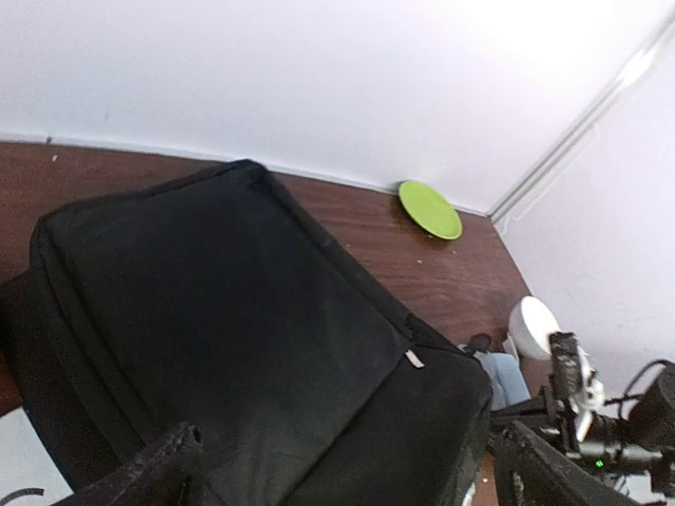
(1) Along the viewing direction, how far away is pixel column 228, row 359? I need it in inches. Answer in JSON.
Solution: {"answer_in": 10.7}
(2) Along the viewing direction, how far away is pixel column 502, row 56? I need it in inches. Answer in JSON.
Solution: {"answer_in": 19.8}
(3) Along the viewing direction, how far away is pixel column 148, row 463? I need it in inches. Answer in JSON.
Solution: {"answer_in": 2.7}
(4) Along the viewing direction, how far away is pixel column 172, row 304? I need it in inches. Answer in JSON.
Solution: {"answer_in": 11.3}
